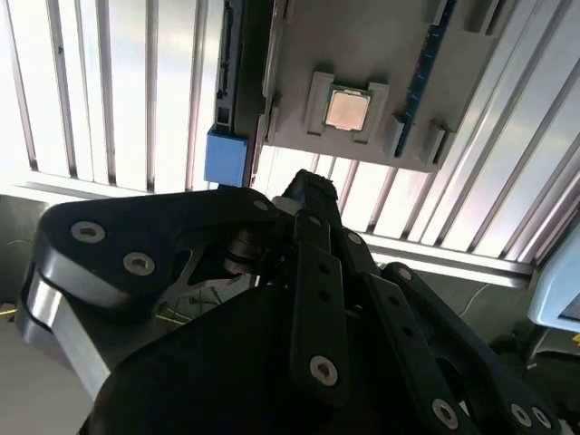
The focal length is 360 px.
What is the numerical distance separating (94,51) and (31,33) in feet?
0.174

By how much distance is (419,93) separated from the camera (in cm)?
29.2

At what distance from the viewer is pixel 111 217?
7.9 centimetres

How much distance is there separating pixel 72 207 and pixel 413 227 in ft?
1.207

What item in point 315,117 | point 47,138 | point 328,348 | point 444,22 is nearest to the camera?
point 328,348

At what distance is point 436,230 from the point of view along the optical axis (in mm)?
395

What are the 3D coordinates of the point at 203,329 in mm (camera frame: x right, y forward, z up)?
(-17, 70, -22)

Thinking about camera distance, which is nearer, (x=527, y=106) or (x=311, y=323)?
(x=311, y=323)

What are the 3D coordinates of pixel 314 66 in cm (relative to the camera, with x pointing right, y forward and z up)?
(2.1, 29.9, 12.4)

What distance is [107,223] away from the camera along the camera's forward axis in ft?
0.254

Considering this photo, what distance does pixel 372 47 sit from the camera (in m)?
0.291

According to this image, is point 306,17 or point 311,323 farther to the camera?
point 306,17

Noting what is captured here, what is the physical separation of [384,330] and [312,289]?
0.063 ft

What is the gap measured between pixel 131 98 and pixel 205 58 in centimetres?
8.0

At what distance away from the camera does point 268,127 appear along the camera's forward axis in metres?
0.294

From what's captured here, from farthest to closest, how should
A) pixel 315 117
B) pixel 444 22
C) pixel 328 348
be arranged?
pixel 315 117
pixel 444 22
pixel 328 348

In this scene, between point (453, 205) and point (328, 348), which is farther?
point (453, 205)

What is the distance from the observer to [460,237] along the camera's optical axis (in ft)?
1.312

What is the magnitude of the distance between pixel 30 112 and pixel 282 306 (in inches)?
14.70

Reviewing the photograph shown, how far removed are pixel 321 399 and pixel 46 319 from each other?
59 millimetres

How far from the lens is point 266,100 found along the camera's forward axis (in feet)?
0.584

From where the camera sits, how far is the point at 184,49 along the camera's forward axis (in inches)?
12.05

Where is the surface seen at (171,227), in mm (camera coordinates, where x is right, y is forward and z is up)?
(-28, 86, -3)
